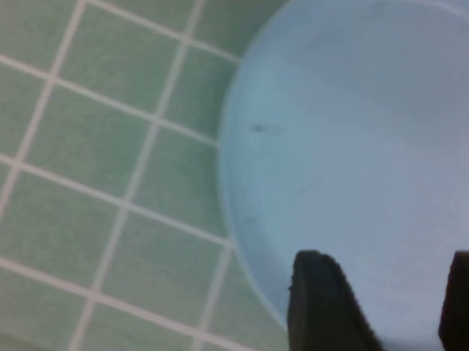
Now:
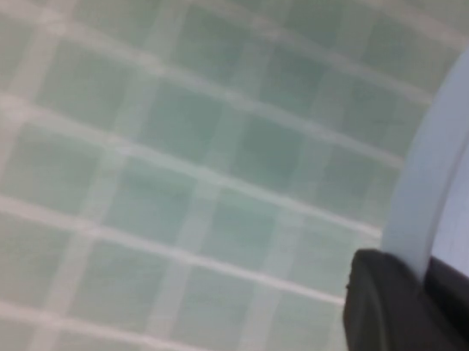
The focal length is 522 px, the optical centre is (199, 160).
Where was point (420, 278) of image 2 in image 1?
on the gripper
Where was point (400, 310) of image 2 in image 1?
on the gripper
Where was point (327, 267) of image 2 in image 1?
[409, 121]
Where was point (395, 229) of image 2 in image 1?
moved
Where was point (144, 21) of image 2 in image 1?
out of view
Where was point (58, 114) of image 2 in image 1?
out of view
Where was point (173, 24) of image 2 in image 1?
out of view
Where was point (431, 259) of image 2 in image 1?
on the gripper
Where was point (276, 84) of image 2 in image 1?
out of view
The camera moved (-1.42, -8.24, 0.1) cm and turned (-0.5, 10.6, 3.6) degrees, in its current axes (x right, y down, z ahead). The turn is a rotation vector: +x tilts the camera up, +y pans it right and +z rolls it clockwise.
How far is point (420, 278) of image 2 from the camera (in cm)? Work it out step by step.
Same point in image 1: it moves with the camera, so can't triangulate
Estimated depth ≈ 10.1 cm
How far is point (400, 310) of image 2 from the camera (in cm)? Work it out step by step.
Same point in image 1: it moves with the camera, so can't triangulate
Estimated depth ≈ 8.7 cm
